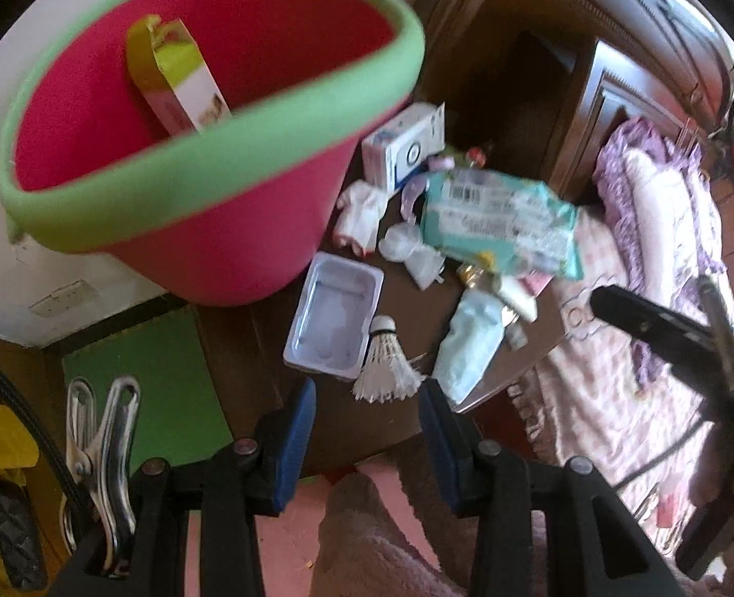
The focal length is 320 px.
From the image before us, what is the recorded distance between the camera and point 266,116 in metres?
0.07

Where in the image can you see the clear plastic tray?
[334,321]

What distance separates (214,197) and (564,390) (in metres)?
0.54

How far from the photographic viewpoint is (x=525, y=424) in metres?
0.49

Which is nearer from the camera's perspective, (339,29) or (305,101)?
(305,101)

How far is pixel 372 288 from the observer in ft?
1.01

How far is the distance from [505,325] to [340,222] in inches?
9.20

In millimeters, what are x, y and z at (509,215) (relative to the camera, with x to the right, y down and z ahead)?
(168, -98, 332)

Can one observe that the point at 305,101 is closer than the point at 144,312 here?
Yes

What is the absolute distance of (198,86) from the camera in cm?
17.3

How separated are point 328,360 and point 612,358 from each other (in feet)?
1.56

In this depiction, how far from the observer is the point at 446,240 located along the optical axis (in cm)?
33.7

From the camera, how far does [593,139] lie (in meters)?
0.31

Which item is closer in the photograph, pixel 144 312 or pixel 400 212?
pixel 400 212

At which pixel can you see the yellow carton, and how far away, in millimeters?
(177, 76), 151 millimeters

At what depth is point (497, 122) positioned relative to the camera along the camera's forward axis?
0.38 m

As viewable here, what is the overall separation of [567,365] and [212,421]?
31.80 inches

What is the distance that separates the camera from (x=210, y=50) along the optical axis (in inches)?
6.82

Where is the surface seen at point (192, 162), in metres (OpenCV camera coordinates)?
(-0.042, -0.033, 0.062)
